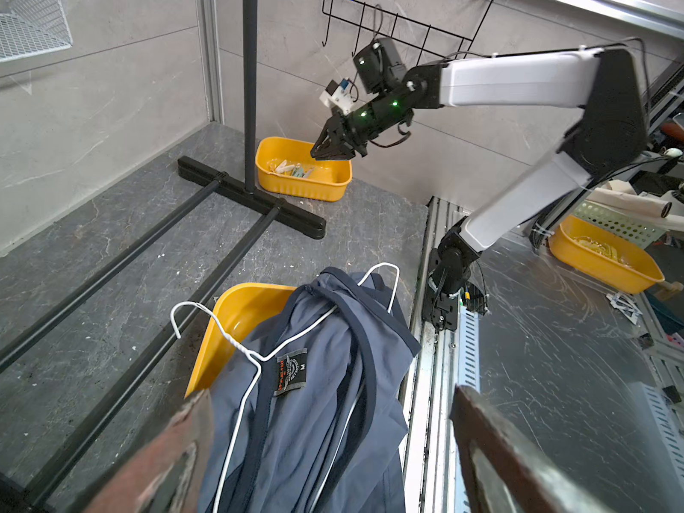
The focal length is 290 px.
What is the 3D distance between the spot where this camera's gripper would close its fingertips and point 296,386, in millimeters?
216

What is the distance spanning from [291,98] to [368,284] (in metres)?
0.63

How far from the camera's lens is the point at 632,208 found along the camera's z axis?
808 millimetres

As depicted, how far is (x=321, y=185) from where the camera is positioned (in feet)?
2.30

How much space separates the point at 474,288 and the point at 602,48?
445 millimetres

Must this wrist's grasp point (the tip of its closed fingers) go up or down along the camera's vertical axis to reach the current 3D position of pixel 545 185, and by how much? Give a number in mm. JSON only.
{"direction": "up", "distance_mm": 142}

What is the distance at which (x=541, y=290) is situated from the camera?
72.1cm

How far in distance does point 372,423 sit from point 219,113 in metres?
0.91

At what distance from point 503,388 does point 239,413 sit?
0.47 meters

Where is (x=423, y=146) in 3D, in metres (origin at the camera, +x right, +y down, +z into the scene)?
(0.224, -0.285, 0.792)

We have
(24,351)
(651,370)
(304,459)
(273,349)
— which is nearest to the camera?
(304,459)

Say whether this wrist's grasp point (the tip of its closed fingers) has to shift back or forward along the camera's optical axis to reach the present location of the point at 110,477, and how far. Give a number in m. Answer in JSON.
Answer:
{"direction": "back", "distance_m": 0.034}

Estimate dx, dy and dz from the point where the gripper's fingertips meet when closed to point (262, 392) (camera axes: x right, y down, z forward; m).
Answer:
(-0.079, 0.084, 0.202)

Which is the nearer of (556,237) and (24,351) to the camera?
(24,351)

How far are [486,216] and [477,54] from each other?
1.234ft

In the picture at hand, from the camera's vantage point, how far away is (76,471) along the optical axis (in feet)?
1.10

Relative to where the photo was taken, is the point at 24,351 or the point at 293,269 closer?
the point at 24,351

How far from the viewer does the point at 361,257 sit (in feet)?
2.15

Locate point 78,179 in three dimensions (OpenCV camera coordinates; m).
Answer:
(-0.536, -0.146, 0.557)

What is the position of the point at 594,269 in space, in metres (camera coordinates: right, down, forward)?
(0.651, 0.029, 0.769)

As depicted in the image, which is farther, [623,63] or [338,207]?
[338,207]

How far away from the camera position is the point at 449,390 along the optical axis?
0.51 meters

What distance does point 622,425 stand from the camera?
0.54 m

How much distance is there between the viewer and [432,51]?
64.1cm

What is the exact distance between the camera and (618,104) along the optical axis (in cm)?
32.7

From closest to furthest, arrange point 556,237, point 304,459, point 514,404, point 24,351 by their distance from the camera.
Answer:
point 304,459 < point 24,351 < point 514,404 < point 556,237

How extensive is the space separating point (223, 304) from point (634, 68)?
56.7 cm
